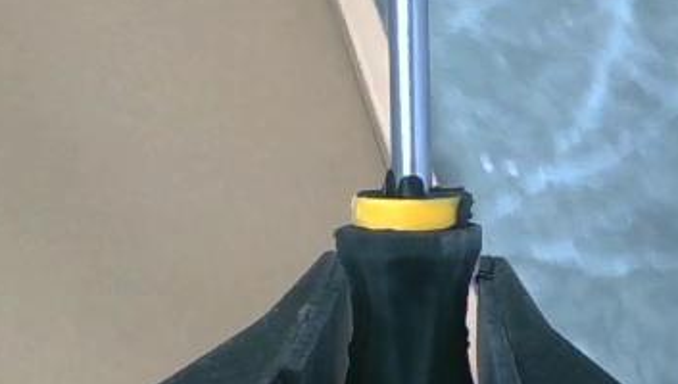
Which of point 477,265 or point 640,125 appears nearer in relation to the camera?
point 477,265

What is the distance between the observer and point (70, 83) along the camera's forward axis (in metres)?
0.366

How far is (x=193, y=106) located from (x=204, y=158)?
0.023 meters

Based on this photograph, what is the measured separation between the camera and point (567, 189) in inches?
13.48

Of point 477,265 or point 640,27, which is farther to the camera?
point 640,27

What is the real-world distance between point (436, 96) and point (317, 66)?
52mm

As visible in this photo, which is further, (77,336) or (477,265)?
(77,336)

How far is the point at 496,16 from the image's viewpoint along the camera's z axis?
35.6 cm

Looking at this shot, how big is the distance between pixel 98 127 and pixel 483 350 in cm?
28.7

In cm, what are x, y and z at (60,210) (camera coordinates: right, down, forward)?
(-11.2, 0.7, 35.9)

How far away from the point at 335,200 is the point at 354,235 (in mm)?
224

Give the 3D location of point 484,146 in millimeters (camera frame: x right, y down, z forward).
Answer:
(62, -19, 348)

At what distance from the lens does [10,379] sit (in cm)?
34.9

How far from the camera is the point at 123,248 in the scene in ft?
1.155

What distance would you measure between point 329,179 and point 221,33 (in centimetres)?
7.9

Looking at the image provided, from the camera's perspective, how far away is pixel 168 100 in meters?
0.359

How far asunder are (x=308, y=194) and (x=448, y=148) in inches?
2.42

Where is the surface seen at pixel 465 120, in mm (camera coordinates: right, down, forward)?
(55, -31, 350)

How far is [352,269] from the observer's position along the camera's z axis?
4.74 inches

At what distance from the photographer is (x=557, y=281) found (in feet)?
1.105

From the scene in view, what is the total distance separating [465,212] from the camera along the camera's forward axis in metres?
0.121
